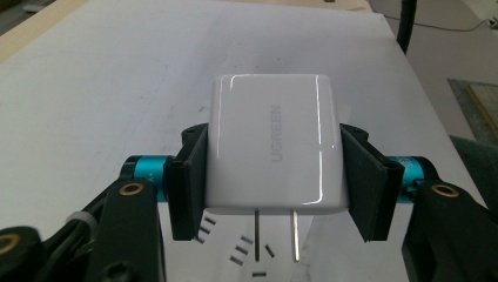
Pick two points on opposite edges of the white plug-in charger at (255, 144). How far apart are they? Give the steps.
Real size: about 4.1 cm
Endpoints: (209, 144), (341, 144)
Apparent size = 341 - 209 = 132 px
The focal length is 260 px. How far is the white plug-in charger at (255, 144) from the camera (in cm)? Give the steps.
Distance = focal length * real size / apparent size = 260 * 4.1 / 132 = 8.1 cm
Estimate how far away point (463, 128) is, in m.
1.168
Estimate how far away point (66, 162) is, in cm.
21.5
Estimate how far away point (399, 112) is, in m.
0.273
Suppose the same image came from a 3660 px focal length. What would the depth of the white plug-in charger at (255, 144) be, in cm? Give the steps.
Distance = focal length * real size / apparent size = 3660 * 4.1 / 132 = 113.7 cm
